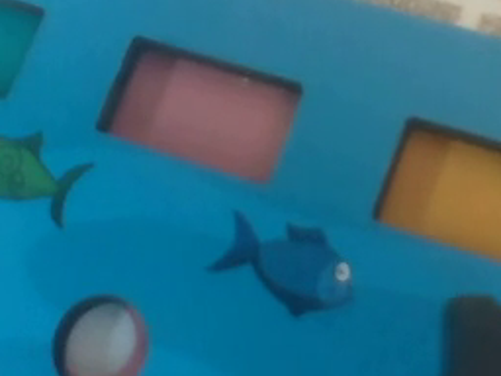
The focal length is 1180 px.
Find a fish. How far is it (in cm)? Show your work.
Pixel: (298, 267)
Edge pixels: (236, 235), (351, 297)
Apparent size = √((351 - 236)² + (297 - 235)²) = 131 px
Physical size ≈ 1.7 cm
Depth = focal length · physical size / apparent size = 1180 · 1.7 / 131 = 15.3 cm
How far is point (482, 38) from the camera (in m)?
0.15
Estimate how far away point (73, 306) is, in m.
0.15
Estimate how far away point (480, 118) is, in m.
0.15
